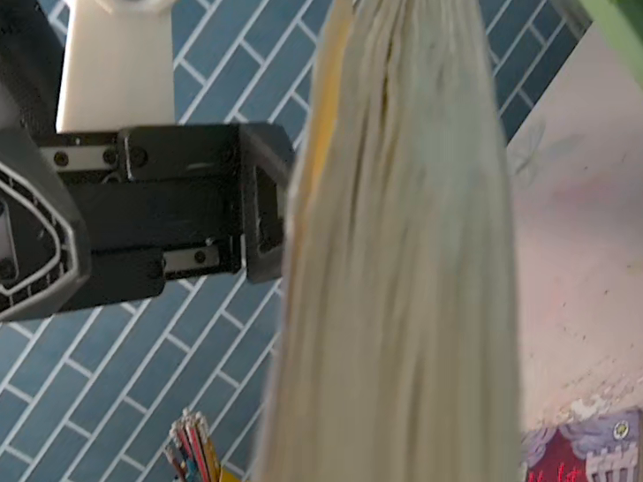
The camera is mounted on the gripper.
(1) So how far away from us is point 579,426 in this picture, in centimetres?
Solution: Approximately 44.9 centimetres.
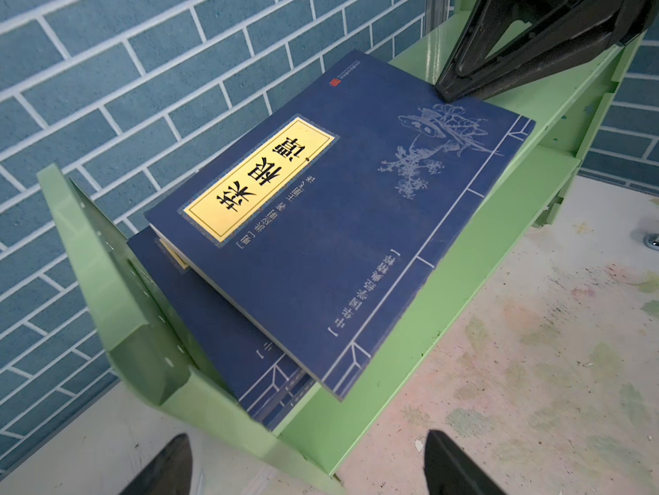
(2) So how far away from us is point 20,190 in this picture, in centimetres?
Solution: Approximately 32.3 centimetres.
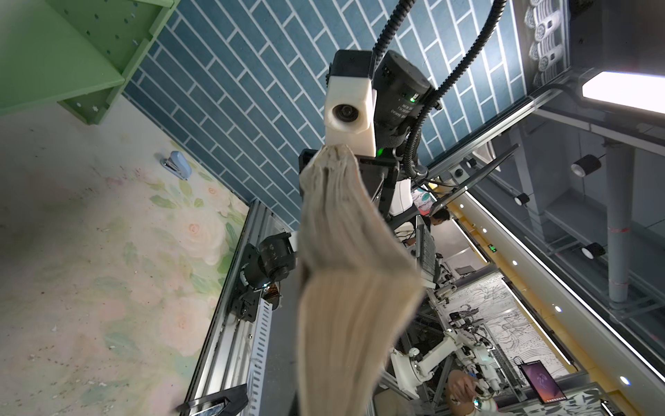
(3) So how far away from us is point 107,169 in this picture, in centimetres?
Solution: Approximately 43.3 centimetres.
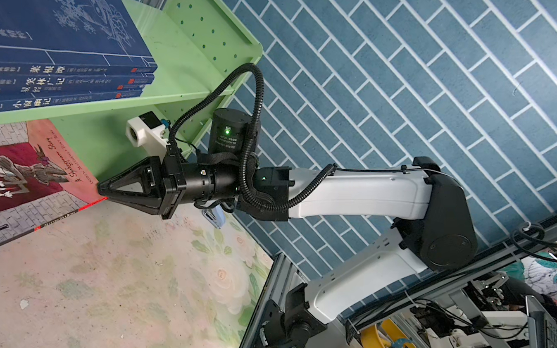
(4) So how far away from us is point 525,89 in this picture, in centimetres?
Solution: Approximately 67.5 centimetres.
